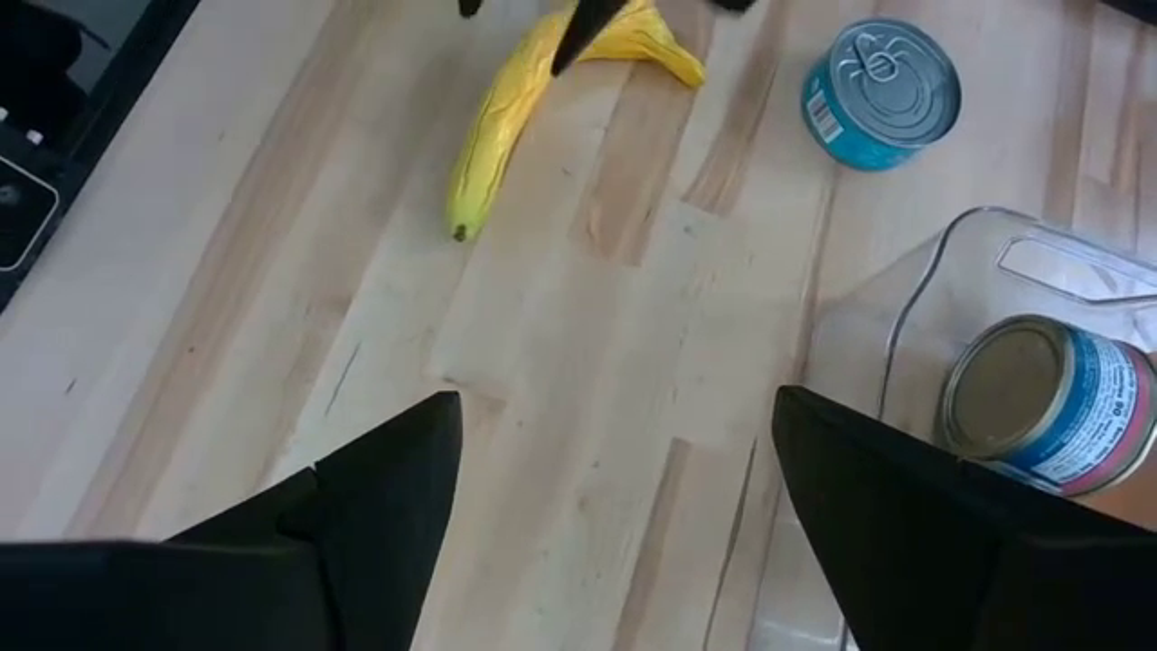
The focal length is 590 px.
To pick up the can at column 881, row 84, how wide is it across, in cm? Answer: roughly 9 cm
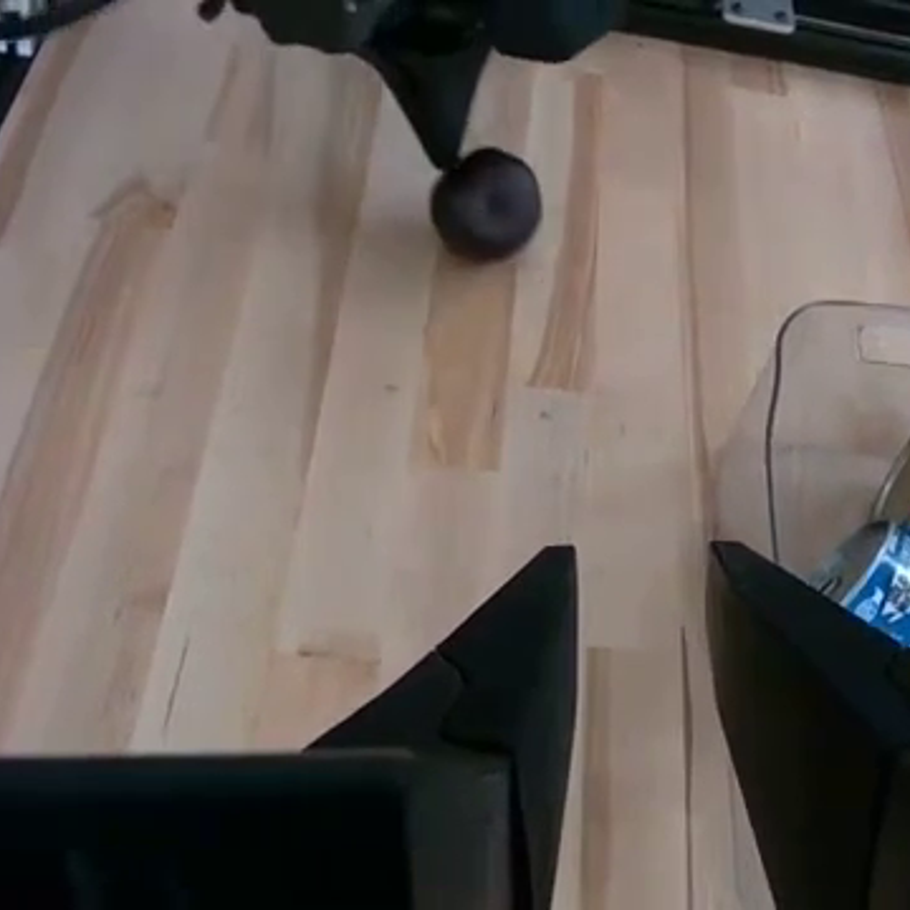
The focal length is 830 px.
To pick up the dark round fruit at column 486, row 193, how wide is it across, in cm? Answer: roughly 6 cm
